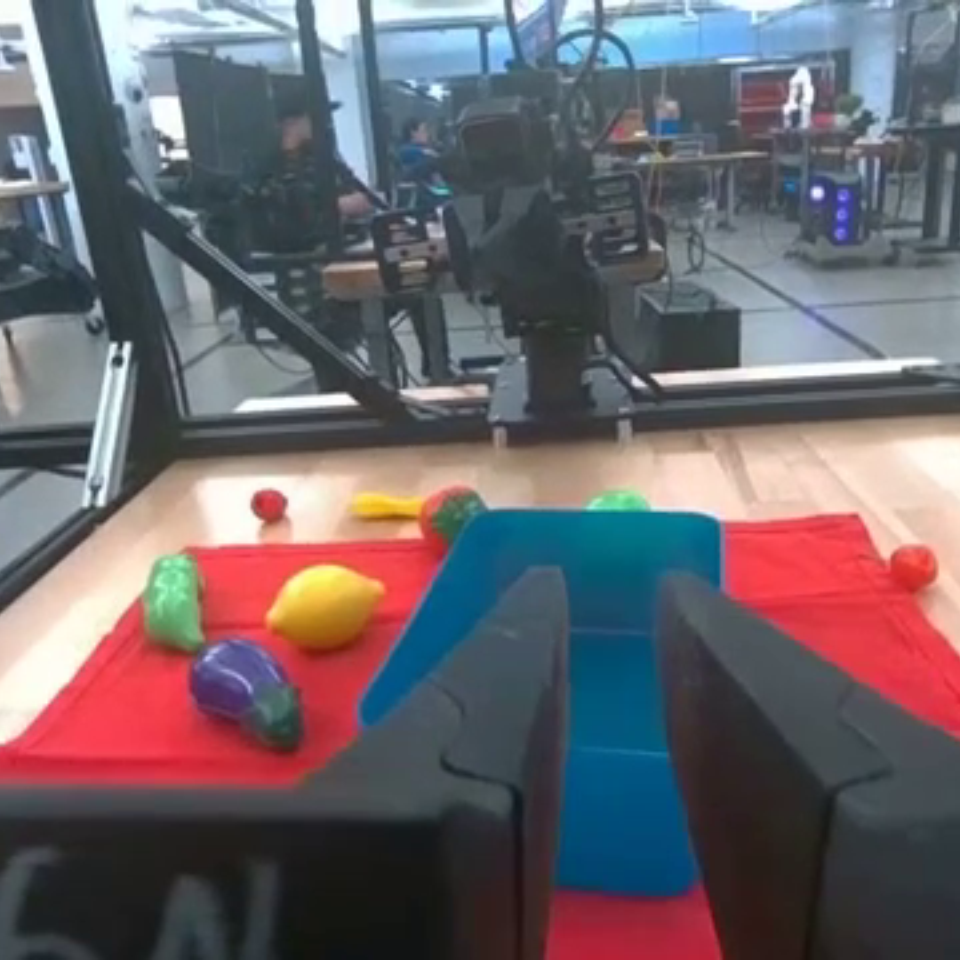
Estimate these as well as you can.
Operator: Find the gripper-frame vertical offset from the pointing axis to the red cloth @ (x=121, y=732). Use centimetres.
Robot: down 19.5
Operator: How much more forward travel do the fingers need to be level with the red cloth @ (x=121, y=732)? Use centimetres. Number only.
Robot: 23.7
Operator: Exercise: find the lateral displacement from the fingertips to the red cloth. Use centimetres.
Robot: left 20.3
